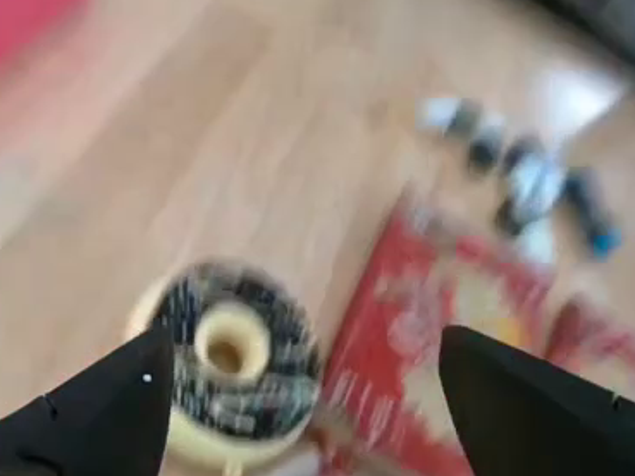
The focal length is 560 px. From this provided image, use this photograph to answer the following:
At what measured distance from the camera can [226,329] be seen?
0.724ft

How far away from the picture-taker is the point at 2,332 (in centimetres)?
20.0

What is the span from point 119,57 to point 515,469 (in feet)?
0.943

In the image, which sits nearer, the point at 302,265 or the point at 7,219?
the point at 7,219

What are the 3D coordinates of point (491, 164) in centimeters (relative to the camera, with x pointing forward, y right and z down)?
(40.2, 11.9, -5.1)

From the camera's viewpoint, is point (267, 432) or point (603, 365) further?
point (603, 365)

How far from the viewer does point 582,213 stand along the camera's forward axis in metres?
0.423

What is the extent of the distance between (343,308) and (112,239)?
11.7 centimetres

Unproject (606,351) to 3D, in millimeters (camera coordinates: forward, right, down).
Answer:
(347, 169, 67)

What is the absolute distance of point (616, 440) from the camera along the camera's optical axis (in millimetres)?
67

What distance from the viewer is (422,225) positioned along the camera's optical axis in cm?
32.3

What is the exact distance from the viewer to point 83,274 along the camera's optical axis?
0.227m

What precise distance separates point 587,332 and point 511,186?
0.110 meters

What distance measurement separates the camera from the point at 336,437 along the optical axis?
23.2cm

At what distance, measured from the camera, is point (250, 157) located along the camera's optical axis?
0.307 meters

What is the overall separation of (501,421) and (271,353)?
142 mm

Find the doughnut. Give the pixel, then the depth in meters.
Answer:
(234, 360), 0.219 meters
